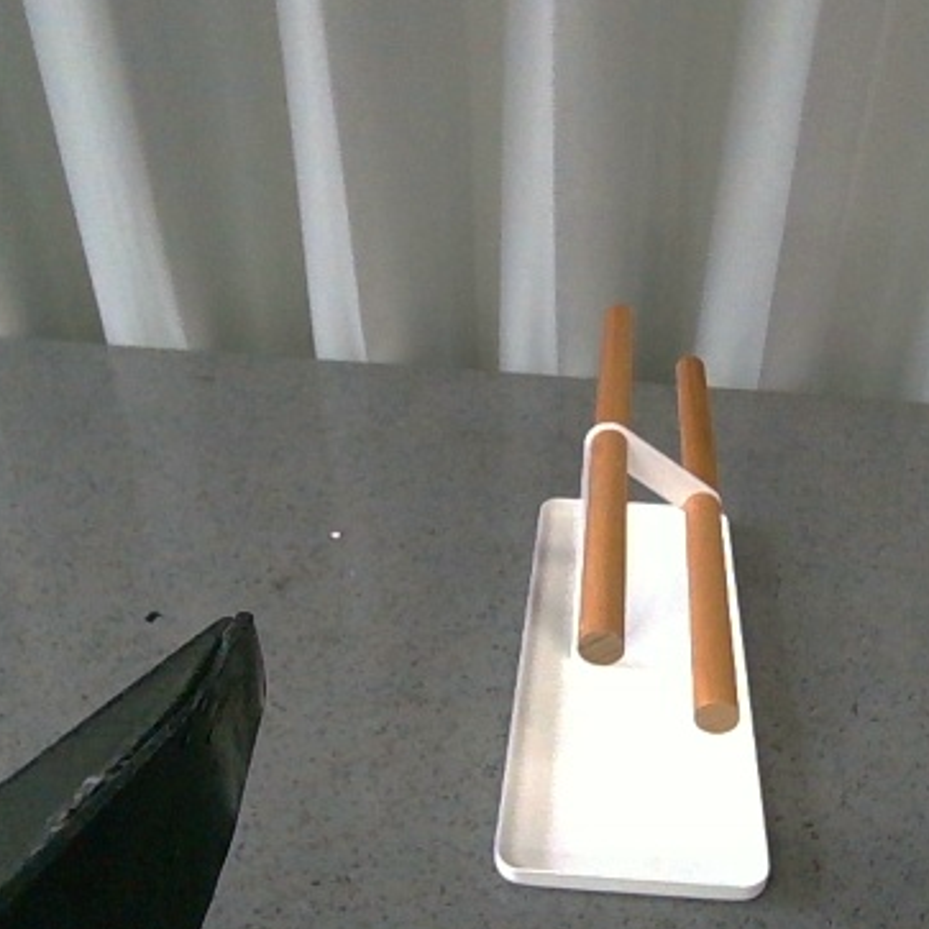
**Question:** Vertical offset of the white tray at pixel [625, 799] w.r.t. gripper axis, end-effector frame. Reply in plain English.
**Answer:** Go 26.6 cm down.

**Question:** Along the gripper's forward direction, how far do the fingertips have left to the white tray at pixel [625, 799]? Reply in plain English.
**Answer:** 21.3 cm along the approach axis.

